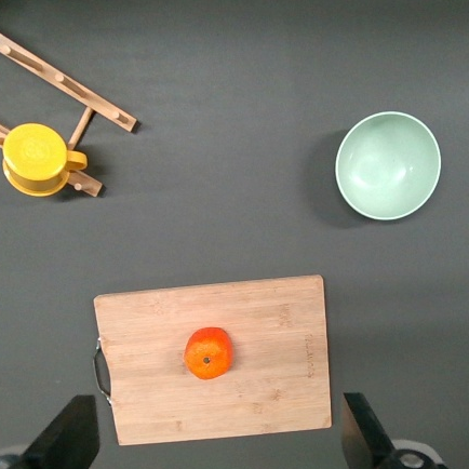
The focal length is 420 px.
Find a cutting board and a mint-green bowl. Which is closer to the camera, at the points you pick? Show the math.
Cutting board: at (273, 390), depth ≈ 63.0 cm
Mint-green bowl: at (389, 156), depth ≈ 56.8 cm
Depths: 56.8 < 63.0
Closer to the camera: mint-green bowl
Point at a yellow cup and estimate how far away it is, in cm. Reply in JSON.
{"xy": [39, 161], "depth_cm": 47.5}
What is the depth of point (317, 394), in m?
0.632
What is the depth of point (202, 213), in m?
0.594
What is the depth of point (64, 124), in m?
0.569
